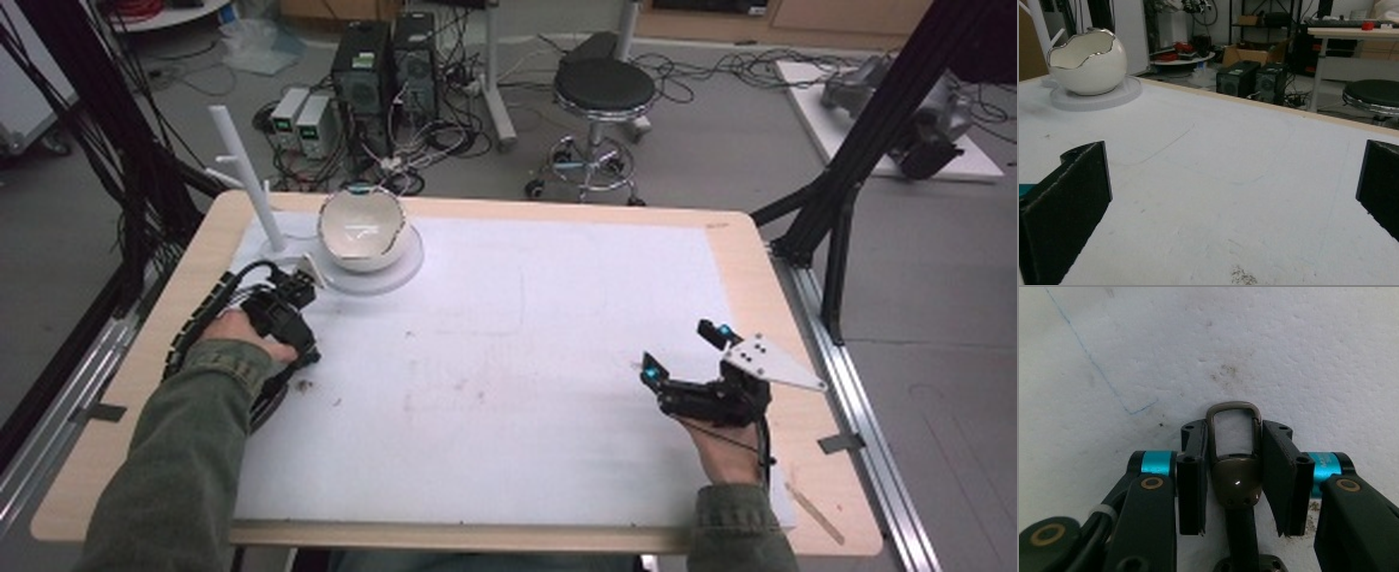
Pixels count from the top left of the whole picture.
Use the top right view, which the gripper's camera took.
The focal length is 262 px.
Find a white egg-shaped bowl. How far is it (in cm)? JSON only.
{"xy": [1086, 61], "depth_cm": 41.3}
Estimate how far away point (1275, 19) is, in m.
2.750
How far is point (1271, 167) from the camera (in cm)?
29.3
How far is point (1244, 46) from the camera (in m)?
2.736
